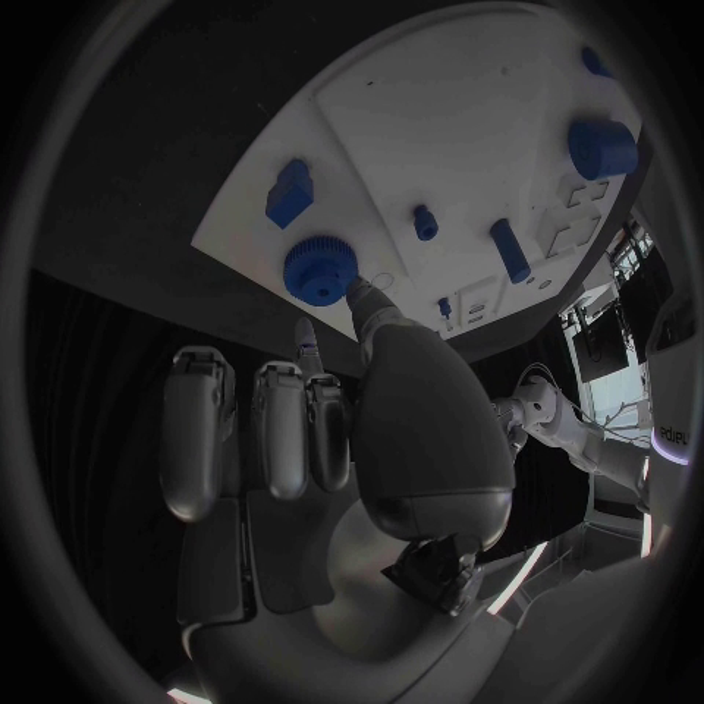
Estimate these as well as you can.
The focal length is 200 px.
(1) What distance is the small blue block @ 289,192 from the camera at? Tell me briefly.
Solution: Somewhere near 75mm.
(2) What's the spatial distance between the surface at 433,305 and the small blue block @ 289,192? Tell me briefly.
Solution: They're about 216mm apart.
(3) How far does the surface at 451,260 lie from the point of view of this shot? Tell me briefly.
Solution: About 148mm.
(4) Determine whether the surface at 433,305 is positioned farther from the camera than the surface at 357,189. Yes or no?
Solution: Yes
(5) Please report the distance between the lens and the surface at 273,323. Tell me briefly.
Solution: Roughly 228mm from the viewpoint.
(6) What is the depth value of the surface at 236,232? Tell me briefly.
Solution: The camera is 112mm from the surface at 236,232.
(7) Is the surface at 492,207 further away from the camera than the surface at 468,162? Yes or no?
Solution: Yes
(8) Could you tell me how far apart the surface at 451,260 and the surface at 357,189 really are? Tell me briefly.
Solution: ~95mm
